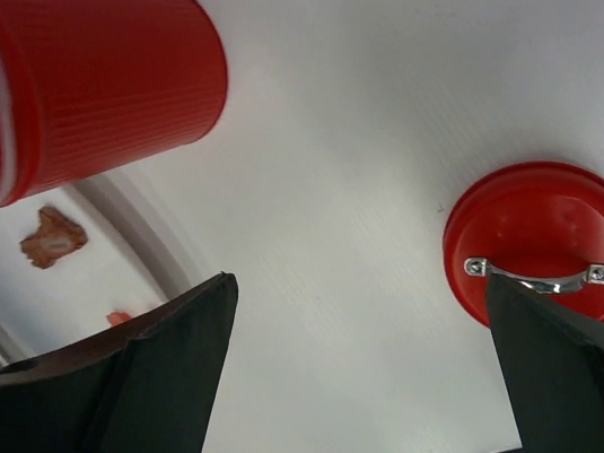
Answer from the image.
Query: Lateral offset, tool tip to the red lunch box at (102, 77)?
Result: 11.3 centimeters to the left
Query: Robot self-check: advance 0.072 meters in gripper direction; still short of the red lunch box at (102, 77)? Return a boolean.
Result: True
